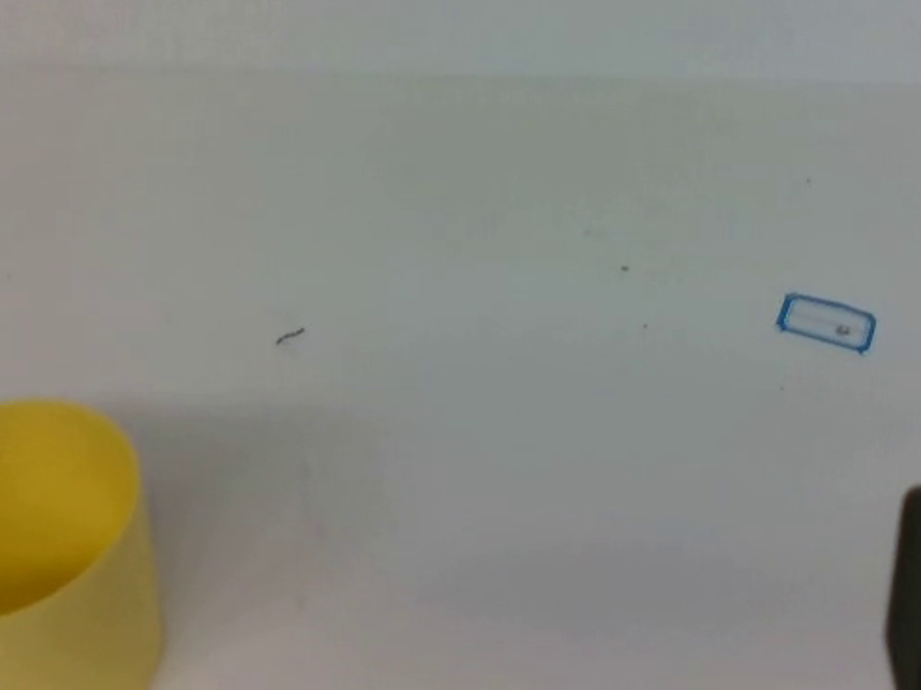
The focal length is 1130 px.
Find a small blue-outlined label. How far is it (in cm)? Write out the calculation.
Position in the image: (826, 325)
Edges: (780, 307), (874, 335)
Size in the image = √((874 - 780)² + (335 - 307)²) = 98 px
Physical size ≈ 4.0 cm
Distance = focal length · physical size / size in the image = 1130 · 4.0 / 98 = 46.1 cm
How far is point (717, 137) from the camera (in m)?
0.580
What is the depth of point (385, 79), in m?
0.605
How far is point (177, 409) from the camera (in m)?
0.443
